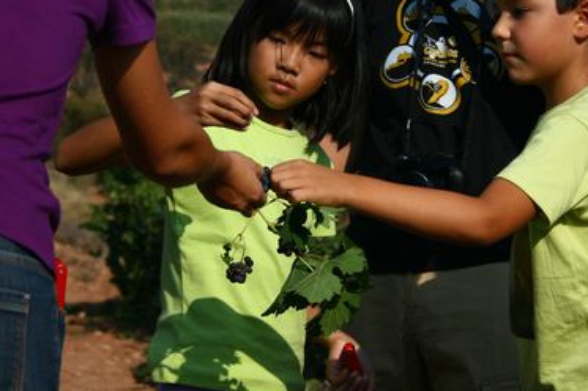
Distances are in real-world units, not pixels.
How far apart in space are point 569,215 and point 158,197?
7268 millimetres

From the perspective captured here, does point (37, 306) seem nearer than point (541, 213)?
Yes

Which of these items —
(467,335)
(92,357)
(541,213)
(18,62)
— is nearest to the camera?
(18,62)

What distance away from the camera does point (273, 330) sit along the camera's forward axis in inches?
139

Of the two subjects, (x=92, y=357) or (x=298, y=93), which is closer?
(x=298, y=93)

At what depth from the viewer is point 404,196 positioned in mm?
3103

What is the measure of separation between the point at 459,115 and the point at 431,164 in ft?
0.55

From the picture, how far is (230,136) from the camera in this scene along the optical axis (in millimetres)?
3666

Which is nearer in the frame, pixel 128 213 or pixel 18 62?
pixel 18 62

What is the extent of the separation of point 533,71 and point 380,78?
690 mm

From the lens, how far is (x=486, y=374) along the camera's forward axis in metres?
3.99

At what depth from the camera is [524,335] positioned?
11.4 feet

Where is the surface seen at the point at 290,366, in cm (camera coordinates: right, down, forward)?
(-1, 37, 354)

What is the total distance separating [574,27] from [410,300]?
34.6 inches

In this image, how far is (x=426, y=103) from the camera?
403 cm

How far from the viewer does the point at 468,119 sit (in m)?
4.01

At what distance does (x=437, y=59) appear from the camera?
4056 mm

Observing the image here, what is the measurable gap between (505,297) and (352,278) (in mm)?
872

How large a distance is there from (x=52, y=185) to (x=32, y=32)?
1447 centimetres

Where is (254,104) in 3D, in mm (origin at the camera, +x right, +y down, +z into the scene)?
(-88, -202, 3676)

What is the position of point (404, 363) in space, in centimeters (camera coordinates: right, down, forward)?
(28, 42, 412)

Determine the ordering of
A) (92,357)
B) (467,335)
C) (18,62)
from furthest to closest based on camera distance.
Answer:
(92,357) > (467,335) > (18,62)

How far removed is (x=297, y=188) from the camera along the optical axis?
302 cm
